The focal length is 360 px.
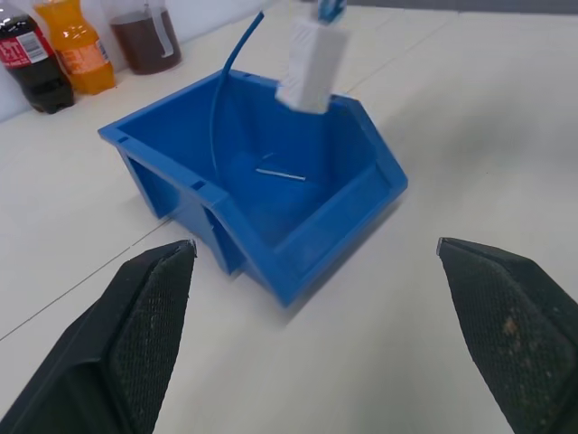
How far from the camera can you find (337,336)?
18.3cm

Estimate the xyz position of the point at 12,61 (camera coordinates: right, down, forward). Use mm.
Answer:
(-367, -209, 465)

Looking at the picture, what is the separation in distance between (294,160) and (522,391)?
241 millimetres

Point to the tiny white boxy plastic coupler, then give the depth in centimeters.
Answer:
(311,63), 17.0 centimeters

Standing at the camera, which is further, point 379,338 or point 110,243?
point 110,243

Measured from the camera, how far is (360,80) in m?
0.42

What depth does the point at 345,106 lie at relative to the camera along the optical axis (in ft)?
0.75

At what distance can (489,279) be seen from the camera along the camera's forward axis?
0.08 metres

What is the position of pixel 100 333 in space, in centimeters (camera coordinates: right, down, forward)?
(-3.2, 2.0, 6.0)

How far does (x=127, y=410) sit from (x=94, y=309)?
0.02 m

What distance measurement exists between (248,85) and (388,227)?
152mm

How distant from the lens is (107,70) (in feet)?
1.74

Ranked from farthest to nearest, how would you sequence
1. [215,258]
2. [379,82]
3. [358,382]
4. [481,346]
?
1. [379,82]
2. [215,258]
3. [358,382]
4. [481,346]

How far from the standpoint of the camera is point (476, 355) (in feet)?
0.27

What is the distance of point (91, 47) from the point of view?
50.1 centimetres

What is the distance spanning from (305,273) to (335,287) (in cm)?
2.1

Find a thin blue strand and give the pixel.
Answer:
[223, 76]

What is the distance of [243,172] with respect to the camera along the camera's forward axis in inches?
12.08

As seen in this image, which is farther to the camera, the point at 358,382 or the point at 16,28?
the point at 16,28
